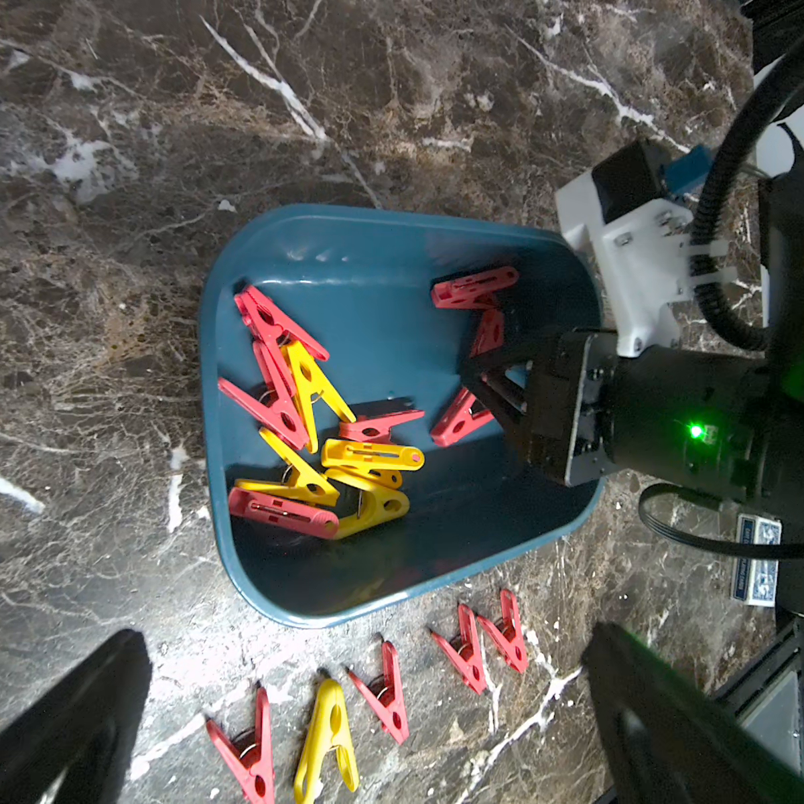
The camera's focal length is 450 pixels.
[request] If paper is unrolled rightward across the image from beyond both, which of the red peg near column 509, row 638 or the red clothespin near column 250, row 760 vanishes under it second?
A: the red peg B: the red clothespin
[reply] A
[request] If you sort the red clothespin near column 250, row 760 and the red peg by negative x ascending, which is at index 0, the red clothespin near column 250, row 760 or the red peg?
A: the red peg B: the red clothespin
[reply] A
